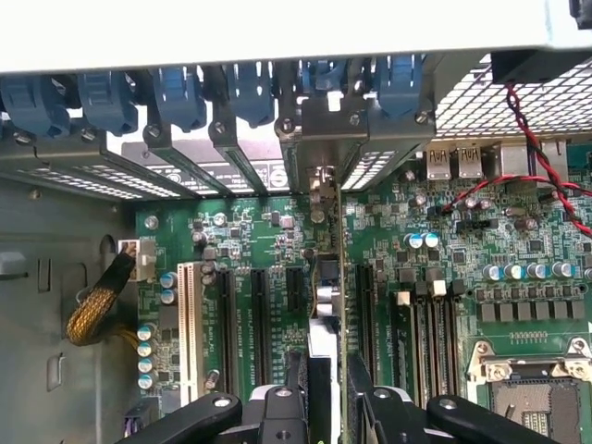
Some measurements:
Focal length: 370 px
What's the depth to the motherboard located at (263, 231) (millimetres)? approximately 219 mm
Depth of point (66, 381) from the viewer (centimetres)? approximately 16.3 cm
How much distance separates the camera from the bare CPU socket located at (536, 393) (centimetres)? approximately 20.8 cm
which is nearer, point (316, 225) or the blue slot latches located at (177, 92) the blue slot latches located at (177, 92)
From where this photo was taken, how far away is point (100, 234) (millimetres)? approximately 195 mm
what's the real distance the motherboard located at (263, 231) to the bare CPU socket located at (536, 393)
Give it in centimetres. approximately 18.5 cm
